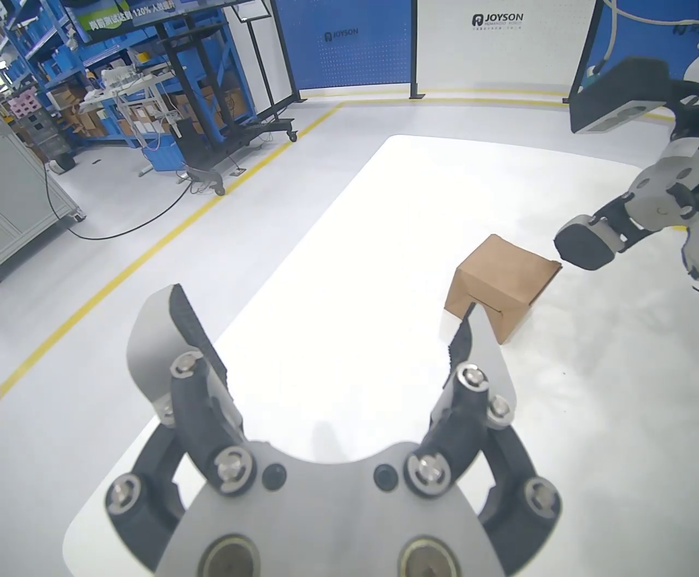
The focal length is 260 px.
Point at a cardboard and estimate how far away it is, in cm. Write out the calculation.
Location: (503, 277)
Edge pixels: (466, 258), (530, 307)
Size in pixels = √((530 − 466)² + (307 − 258)²) = 81 px
True size ≈ 8.3 cm
Depth = focal length × true size ÷ size in pixels = 260 × 8.3 ÷ 81 = 26.6 cm
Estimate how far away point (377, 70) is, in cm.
269.3
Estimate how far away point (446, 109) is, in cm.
242.3
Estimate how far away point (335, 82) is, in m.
2.991
